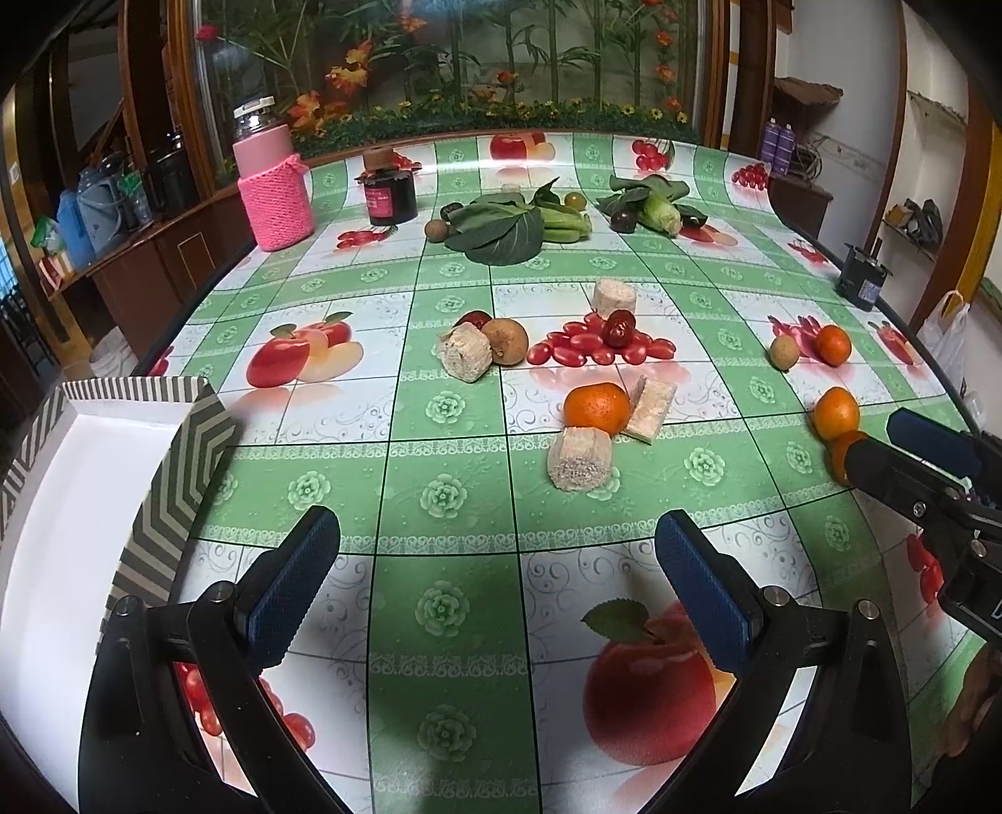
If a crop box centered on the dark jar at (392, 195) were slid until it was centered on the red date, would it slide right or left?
Right.
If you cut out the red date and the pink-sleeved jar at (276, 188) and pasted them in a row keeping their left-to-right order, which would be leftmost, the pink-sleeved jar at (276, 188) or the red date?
The pink-sleeved jar.
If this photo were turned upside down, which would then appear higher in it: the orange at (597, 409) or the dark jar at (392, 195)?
The orange.
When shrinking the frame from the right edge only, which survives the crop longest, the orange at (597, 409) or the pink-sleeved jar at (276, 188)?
The pink-sleeved jar.
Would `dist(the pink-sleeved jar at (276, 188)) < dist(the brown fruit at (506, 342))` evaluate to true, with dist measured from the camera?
No.
